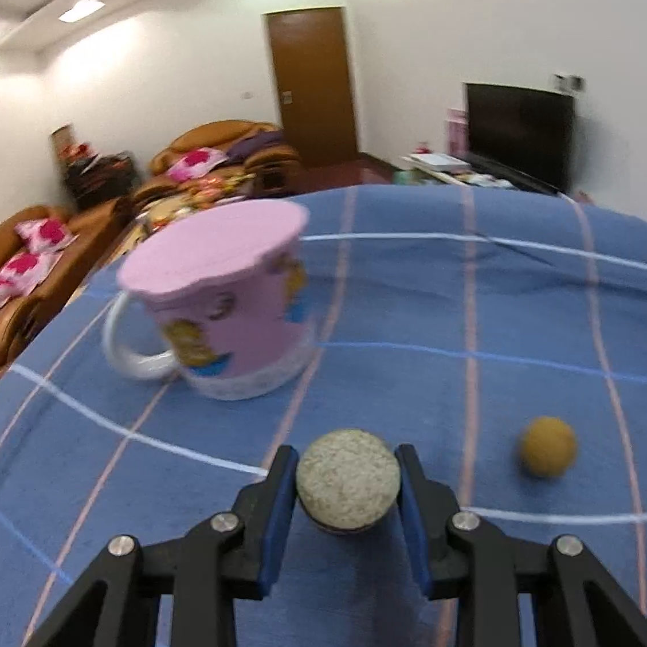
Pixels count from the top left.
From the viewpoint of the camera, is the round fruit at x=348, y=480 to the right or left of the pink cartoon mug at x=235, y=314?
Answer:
right
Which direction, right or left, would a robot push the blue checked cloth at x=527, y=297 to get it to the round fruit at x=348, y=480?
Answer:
left
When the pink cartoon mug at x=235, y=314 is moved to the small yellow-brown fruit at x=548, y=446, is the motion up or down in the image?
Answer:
down
